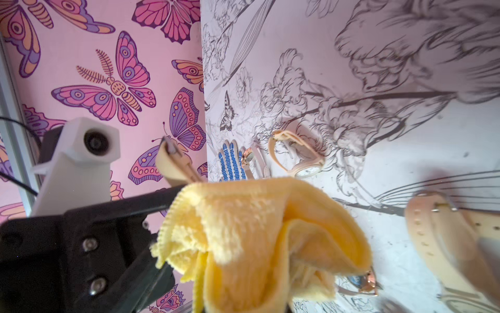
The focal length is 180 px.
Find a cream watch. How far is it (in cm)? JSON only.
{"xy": [316, 164], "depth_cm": 18.6}
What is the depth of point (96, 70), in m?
0.420
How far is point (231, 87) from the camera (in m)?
0.352
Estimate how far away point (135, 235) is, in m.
0.121
